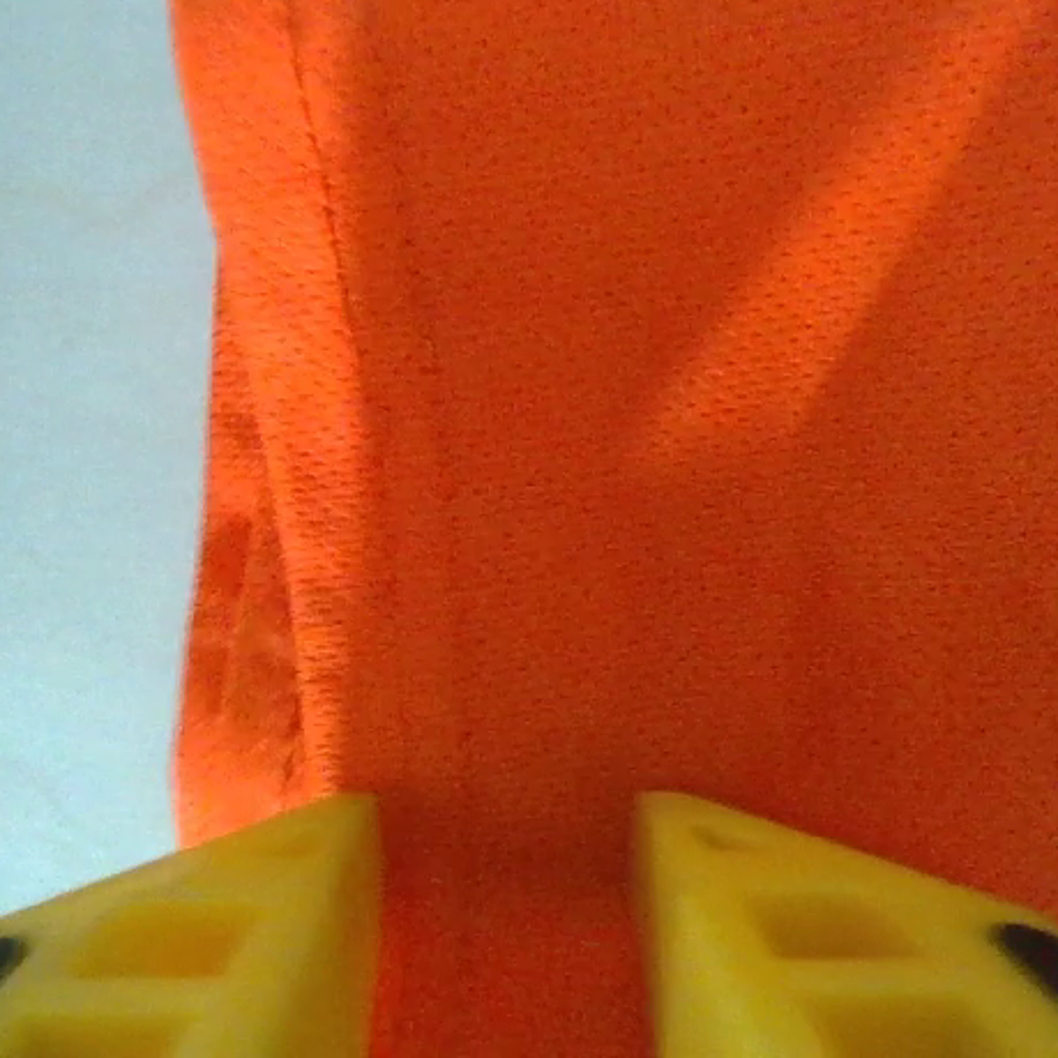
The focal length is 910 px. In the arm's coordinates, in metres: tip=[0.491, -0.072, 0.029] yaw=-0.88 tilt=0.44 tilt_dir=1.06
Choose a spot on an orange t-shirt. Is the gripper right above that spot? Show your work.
Orange t-shirt: pixel (722, 372)
Going straight down, the gripper lands at: (505, 840)
Gap right in the image ≈ 0.022 m
Gap up in the image ≈ 0.047 m
Image right, in the arm's axes = (cos(yaw), sin(yaw)) = (cos(-0.88), sin(-0.88)) = (0.637, -0.771)
Image up, in the arm's axes = (-sin(yaw), cos(yaw)) = (0.771, 0.637)
Move = gap right * image right + gap up * image up = 0.022 * (0.637, -0.771) + 0.047 * (0.771, 0.637) = (0.050, 0.013) m
Target = tip + move = (0.491, -0.072) + (0.050, 0.013) = (0.541, -0.059) m
Length of the move = sqrt(0.050^2 + 0.013^2) = 0.052 m
Lined up (within 0.02 m)? 0.052 >= 0.02, so no
